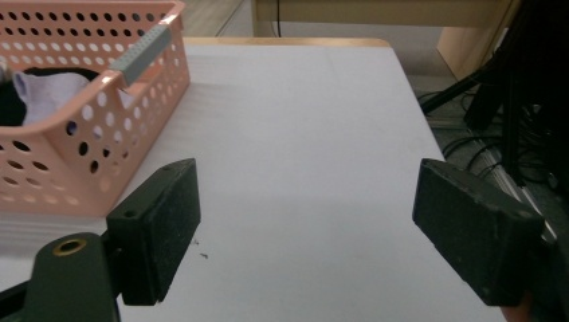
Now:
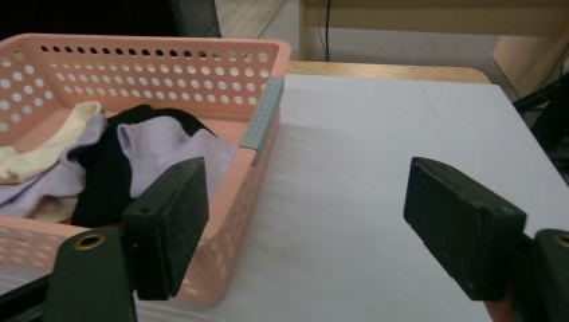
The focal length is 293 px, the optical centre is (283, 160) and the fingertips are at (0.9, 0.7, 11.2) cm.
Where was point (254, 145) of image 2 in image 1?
[120, 68]
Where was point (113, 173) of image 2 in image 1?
[7, 115]
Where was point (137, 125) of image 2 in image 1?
[38, 77]
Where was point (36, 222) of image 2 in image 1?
out of view
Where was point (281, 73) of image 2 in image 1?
[168, 22]
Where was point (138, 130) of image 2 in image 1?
[39, 81]
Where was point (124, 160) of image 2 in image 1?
[20, 104]
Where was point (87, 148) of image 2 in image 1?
out of view
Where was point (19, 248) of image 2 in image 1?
out of view
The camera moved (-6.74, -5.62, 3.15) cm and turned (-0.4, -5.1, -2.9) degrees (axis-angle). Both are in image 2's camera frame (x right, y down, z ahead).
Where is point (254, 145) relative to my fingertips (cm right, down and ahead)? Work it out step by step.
In image 1: (120, 68)
Lens distortion: small
Corrected for the turn = (120, 68) rotated by (0.4, 5.1, 2.9) degrees = (157, 63)
Disparity in x = 157 - 254 = -97 px
Pixels from centre = 157 - 283 = -126 px
Depth = (focal length * move right - pixels from centre * move ahead) / disparity = (293 * (-6.74) - (-126) * 3.15) / (-97) = (-1974.82 - (-396.9)) / (-97) = -1577.92 / (-97) = 16.3 cm
Right of the camera = (x - centre x) * depth / focal length = (254 - 283) * 16.3 / 293 = -1.6 cm
Down from the camera = (y - centre y) * depth / focal length = (145 - 160) * 16.3 / 293 = -0.8 cm
From the fingertips = (right, down, depth) - fingertips = (-1.6, -0.8, 16.3) - (0.9, 0.7, 11.2) = (-2.5, -1.5, 5.1) cm
Between the fingers? no
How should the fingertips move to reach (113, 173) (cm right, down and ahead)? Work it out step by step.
In image 1: (7, 115)
Lens distortion: small
Corrected for the turn = (7, 115) rotated by (0.4, 5.1, 2.9) degrees = (55, 104)
Disparity in y = 104 - 173 = -69 px
Pixels from centre = 104 - 160 = -56 px
Depth = (focal length * move down - pixels from centre * move ahead) / disparity = (293 * (-5.62) - (-56) * 3.15) / (-69) = (-1646.66 - (-176.4)) / (-69) = -1470.26 / (-69) = 21.3 cm
Right of the camera ≈ -12.5 cm
Down from the camera ≈ 1.0 cm
From the fingertips = (right, down, depth) - fingertips = (-12.5, 1.0, 21.3) - (0.9, 0.7, 11.2) = (-13.4, 0.3, 10.1) cm
Between the fingers? no
